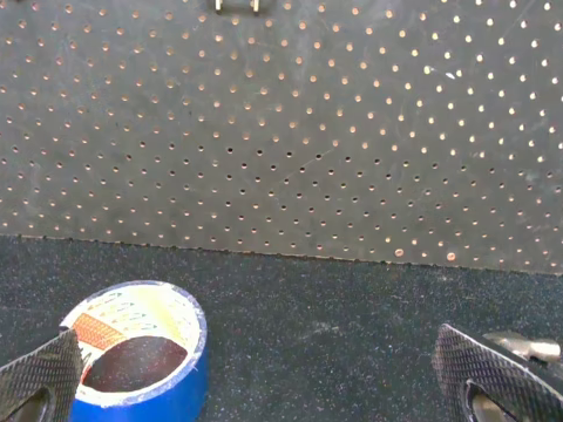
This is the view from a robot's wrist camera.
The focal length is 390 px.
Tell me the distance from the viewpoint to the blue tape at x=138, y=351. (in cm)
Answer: The blue tape at x=138, y=351 sits 26.7 cm from the camera.
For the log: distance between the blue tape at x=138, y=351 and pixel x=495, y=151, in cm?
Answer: The blue tape at x=138, y=351 and pixel x=495, y=151 sit about 33.0 cm from each other.
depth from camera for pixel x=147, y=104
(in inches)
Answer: The camera is separated from pixel x=147, y=104 by 12.5 in.
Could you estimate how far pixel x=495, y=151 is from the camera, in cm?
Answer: In camera coordinates, pixel x=495, y=151 has a depth of 33.9 cm.
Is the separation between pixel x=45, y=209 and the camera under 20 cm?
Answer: no
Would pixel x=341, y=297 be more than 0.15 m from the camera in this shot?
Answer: yes
